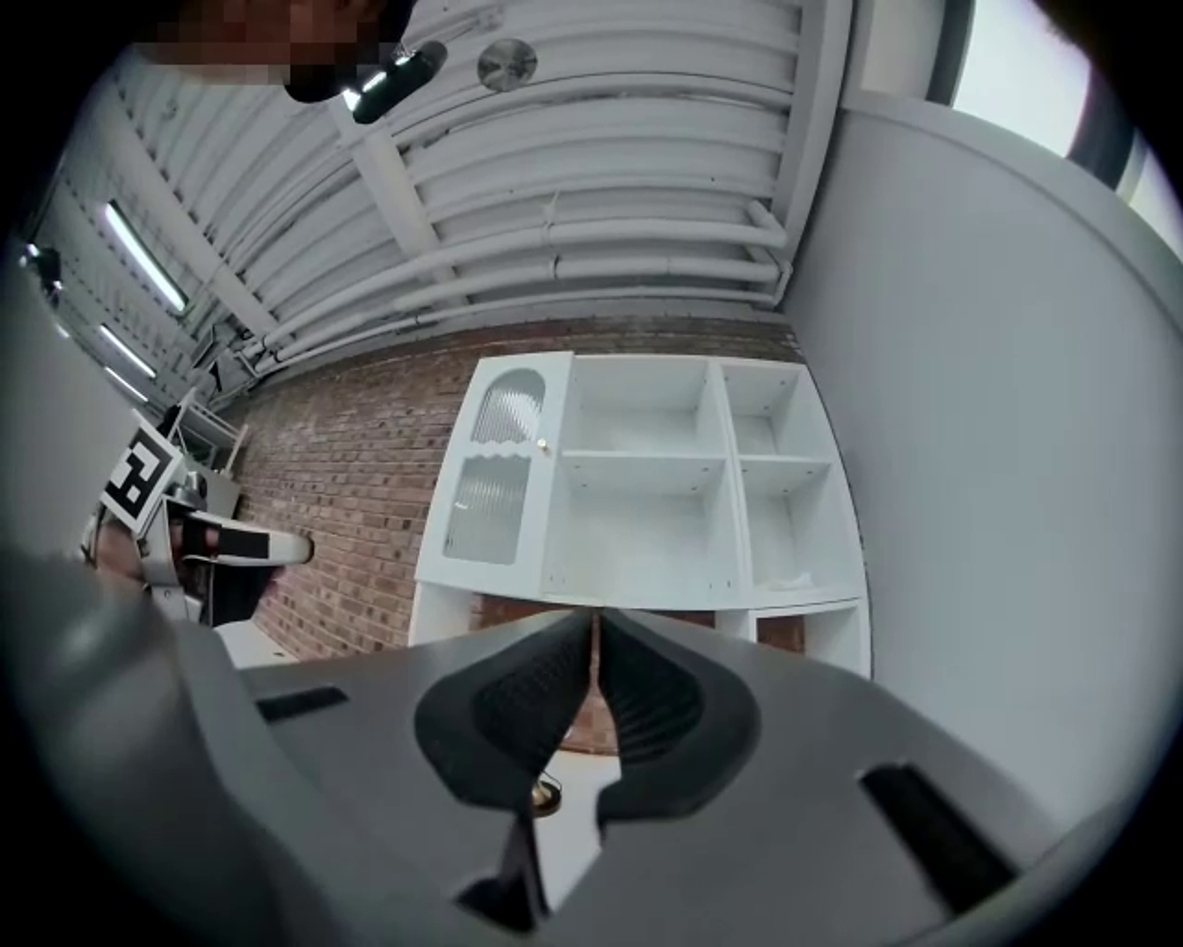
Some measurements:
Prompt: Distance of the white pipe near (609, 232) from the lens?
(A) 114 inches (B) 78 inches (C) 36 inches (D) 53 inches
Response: C

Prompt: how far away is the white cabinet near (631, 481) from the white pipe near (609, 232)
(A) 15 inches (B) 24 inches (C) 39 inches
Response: C

